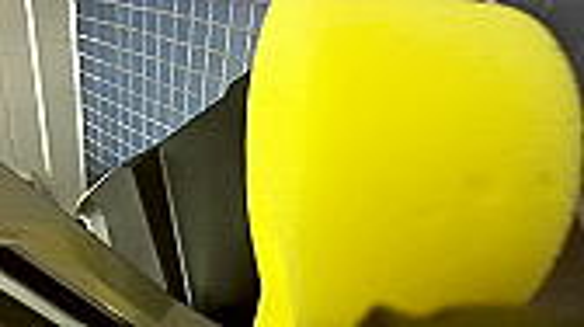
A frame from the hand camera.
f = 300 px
> So which is further, the point at <116, 234> or the point at <158, 133>?
Options: the point at <158, 133> | the point at <116, 234>
the point at <158, 133>
> what depth is the point at <151, 203> at
Options: 123 centimetres | 42 centimetres | 72 centimetres | 25 centimetres
42 centimetres
> Between the point at <172, 15> and the point at <29, 165>, which is nearer the lens?
Options: the point at <172, 15> | the point at <29, 165>
the point at <172, 15>
> Work out how far the point at <158, 133> is from the point at <151, 203>.
Options: 83 centimetres | 158 centimetres | 43 centimetres | 22 centimetres
43 centimetres
> For the log: distance between the point at <192, 22> and the point at <29, 165>?
Options: 71 centimetres | 17 centimetres | 8 centimetres | 35 centimetres
71 centimetres
> the depth at the point at <192, 22>?
Options: 139 centimetres | 65 centimetres
65 centimetres
> What's the distance to the point at <109, 217> from the camera position?
Options: 47 centimetres | 25 centimetres | 13 centimetres
47 centimetres
> The point at <172, 15> from the point at <116, 234>, distance?
Options: 100 centimetres | 49 centimetres
49 centimetres
